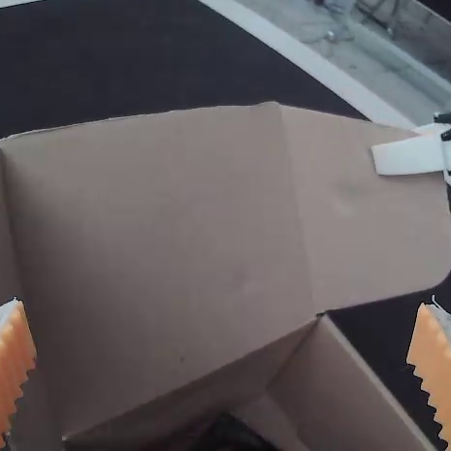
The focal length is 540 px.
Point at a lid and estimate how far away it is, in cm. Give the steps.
Pixel: (183, 258)
Endpoints: (146, 115), (245, 355)
Span in pixels = √((245 − 146)² + (355 − 115)²) = 260 px
True span ≈ 12.9 cm
Depth = focal length × true span / span in pixels = 540 × 12.9 / 260 = 26.8 cm
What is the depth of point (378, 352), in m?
0.43
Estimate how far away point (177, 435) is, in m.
0.31
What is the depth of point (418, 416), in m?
0.39
